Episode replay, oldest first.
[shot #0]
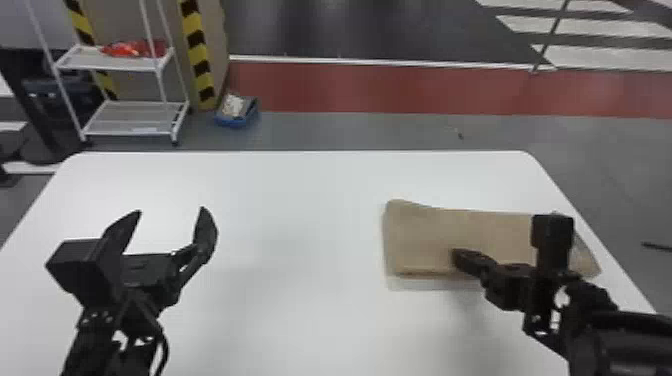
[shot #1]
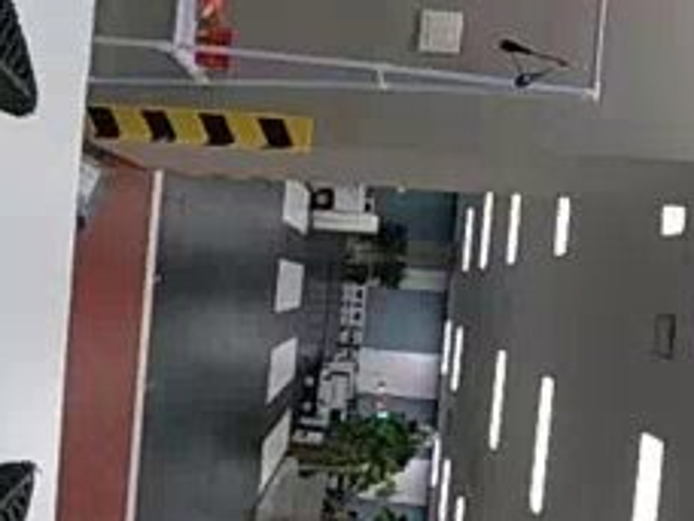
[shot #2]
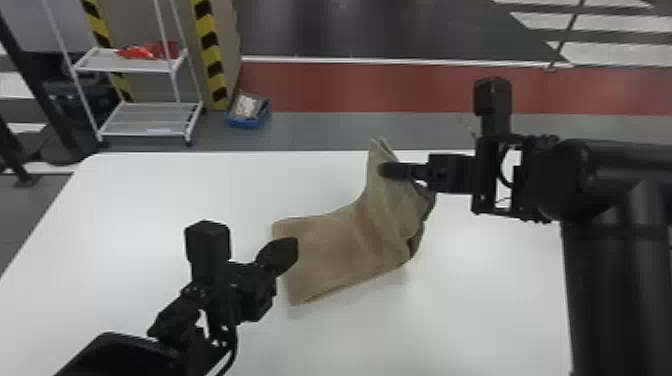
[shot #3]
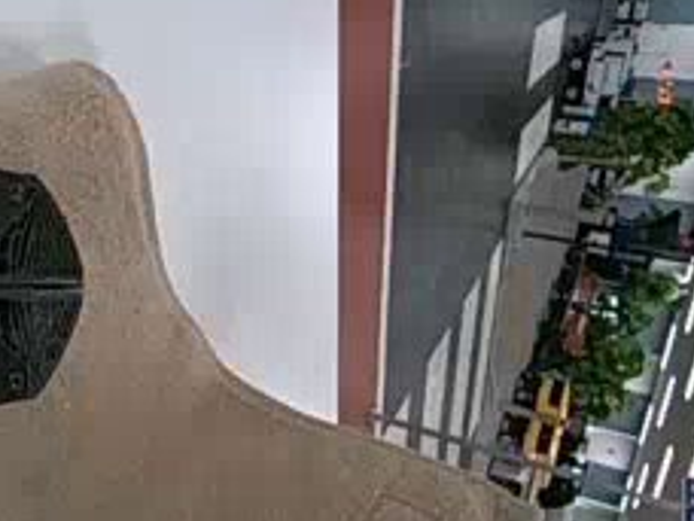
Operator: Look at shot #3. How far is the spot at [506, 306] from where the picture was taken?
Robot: It's 7.47 meters away.
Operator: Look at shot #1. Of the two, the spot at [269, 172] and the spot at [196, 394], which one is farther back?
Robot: The spot at [196, 394] is more distant.
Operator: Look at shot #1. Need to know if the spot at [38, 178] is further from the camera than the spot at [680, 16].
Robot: no
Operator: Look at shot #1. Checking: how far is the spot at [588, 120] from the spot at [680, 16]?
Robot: Looks like 0.39 meters.
